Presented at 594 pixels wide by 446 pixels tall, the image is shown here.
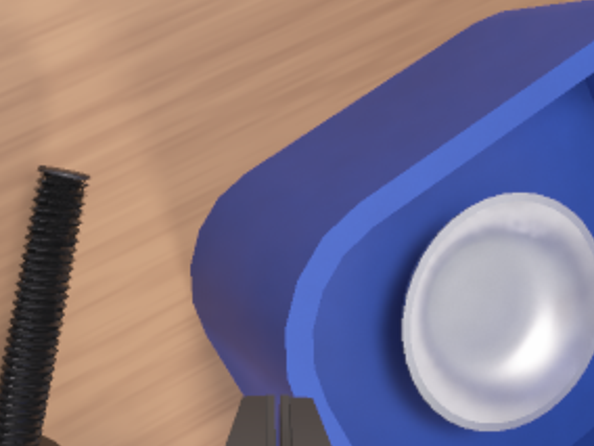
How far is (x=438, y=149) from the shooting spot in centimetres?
21.8

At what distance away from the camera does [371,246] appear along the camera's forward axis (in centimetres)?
30.4

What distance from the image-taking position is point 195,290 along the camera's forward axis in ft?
0.913

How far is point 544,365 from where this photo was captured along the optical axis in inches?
12.98

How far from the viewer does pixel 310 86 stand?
0.289 metres

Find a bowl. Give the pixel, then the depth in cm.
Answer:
(503,310), 32.7 cm

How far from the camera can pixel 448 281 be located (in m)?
0.315

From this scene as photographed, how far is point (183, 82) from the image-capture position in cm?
27.1

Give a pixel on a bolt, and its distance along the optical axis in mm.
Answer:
(24, 386), 242 mm
